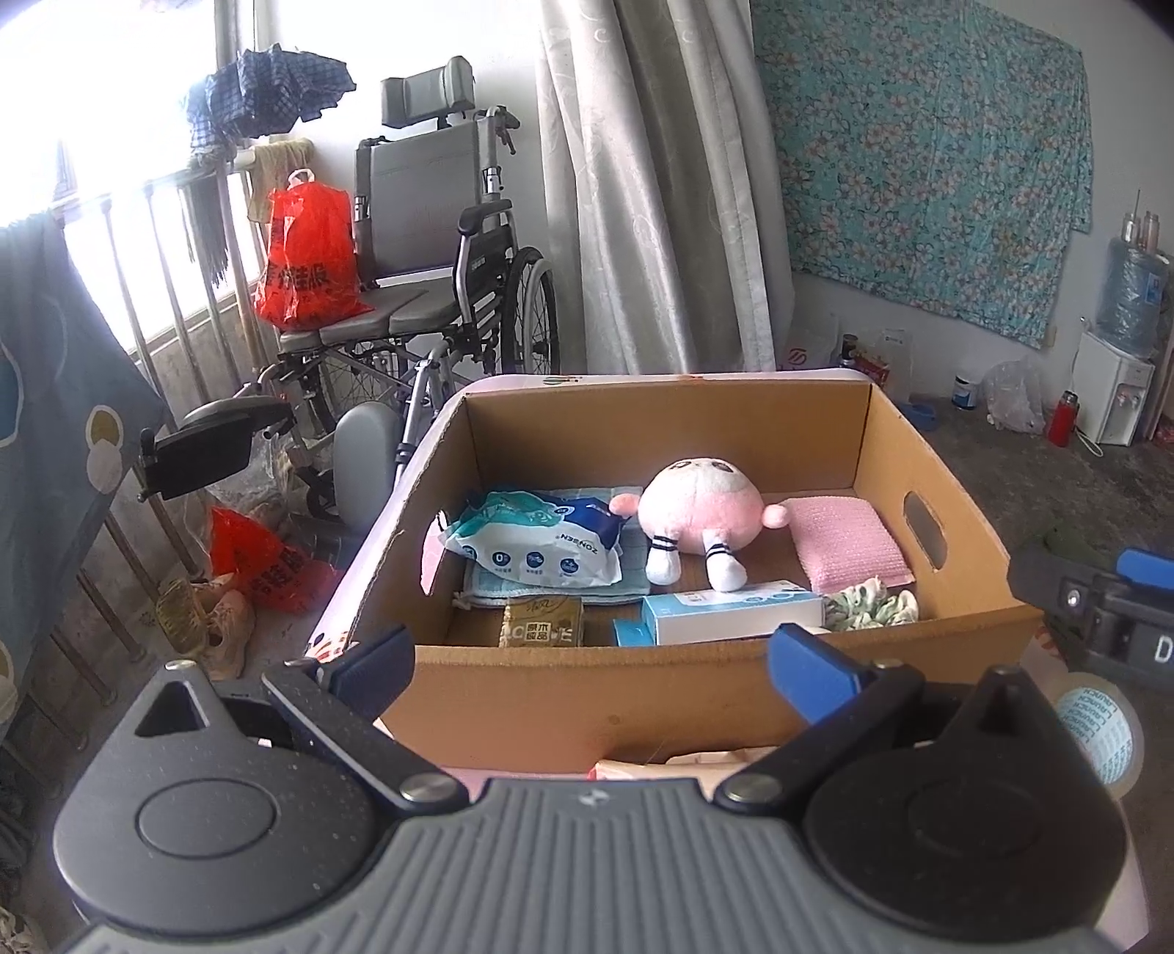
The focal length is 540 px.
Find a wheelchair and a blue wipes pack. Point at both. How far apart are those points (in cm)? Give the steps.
Wheelchair: at (440, 308), depth: about 103.1 cm
Blue wipes pack: at (543, 543), depth: about 41.5 cm
Gap across the image: about 50.5 cm
Depth gap = 103.1 - 41.5 = 61.6 cm
Distance = sqrt(gap across the image^2 + depth gap^2) = sqrt(50.5^2 + 61.6^2) = 79.7 cm
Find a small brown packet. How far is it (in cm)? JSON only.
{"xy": [543, 623], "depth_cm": 37.5}
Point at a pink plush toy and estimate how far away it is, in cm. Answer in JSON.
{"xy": [701, 510], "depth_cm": 40.8}
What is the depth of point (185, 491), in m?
0.774
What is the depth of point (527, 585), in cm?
42.6
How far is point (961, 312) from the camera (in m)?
1.460
